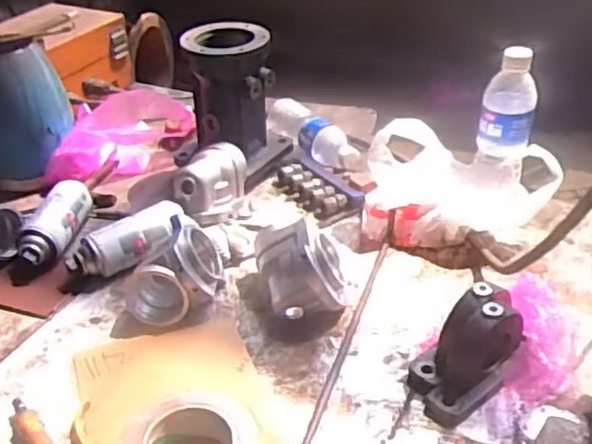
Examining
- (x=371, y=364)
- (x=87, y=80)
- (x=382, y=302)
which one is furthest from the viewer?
(x=87, y=80)

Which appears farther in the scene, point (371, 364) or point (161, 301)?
point (161, 301)

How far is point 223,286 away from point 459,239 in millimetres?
310

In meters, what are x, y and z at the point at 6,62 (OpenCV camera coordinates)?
(-0.429, -0.236, 0.990)

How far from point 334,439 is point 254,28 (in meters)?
0.620

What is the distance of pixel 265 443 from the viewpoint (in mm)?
624

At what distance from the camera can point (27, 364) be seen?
71.9cm

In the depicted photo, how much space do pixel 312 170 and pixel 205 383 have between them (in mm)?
442

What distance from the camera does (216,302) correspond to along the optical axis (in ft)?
2.624

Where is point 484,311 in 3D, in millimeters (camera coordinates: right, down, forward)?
(182, 87, 655)

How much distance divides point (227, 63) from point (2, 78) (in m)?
0.348

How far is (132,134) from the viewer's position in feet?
3.587

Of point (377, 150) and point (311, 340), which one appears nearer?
point (311, 340)

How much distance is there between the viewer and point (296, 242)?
77.2cm

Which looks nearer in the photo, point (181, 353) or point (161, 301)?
point (181, 353)

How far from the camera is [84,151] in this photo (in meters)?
1.076

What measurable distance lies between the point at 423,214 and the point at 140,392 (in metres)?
0.437

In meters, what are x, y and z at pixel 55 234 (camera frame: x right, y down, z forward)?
(-0.316, 0.016, 0.862)

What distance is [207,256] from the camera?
2.619ft

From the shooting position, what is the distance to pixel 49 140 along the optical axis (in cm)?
102.6

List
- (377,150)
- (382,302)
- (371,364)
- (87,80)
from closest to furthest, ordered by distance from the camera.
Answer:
(371,364), (382,302), (377,150), (87,80)

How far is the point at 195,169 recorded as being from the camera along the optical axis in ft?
2.952

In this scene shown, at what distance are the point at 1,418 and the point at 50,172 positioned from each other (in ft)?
1.534
